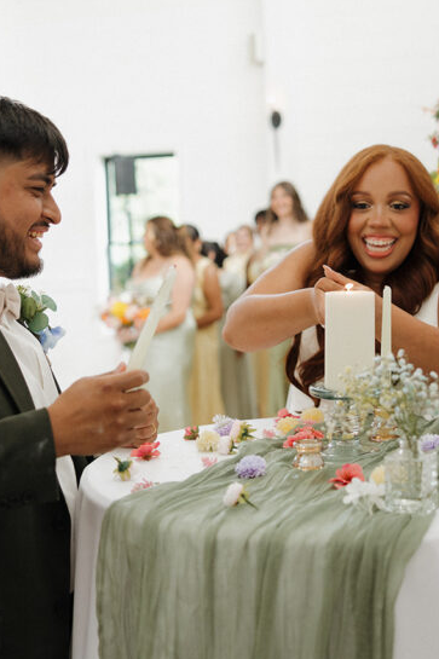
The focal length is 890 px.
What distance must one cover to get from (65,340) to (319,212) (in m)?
6.96

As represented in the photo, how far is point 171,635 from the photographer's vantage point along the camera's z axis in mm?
1404

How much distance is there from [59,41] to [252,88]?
2.18 metres

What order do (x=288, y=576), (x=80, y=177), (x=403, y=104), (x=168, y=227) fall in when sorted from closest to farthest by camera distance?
(x=288, y=576) → (x=168, y=227) → (x=403, y=104) → (x=80, y=177)

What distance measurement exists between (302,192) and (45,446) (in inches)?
279

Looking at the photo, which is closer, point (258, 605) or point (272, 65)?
point (258, 605)

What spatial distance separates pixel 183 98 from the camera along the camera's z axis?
8.70 meters

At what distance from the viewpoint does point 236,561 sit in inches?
53.4

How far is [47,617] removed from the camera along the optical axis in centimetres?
160

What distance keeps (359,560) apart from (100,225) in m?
8.15

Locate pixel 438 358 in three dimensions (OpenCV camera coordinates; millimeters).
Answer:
(542, 72, 2172)

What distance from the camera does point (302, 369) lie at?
96.7 inches

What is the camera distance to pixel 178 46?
8.70m

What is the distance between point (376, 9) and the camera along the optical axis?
782 centimetres

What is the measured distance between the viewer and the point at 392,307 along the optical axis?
7.16 feet

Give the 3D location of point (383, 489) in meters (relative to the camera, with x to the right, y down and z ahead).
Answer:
(0.27, 0.26, 1.44)

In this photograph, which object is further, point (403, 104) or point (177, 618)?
point (403, 104)

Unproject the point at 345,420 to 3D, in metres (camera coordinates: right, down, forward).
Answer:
(0.26, 0.19, 1.82)

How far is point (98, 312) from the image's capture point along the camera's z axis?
9053 millimetres

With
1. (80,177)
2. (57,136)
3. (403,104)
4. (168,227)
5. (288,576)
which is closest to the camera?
(288,576)

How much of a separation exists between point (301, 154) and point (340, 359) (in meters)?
6.64

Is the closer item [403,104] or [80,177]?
[403,104]

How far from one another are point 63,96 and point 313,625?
8501 mm
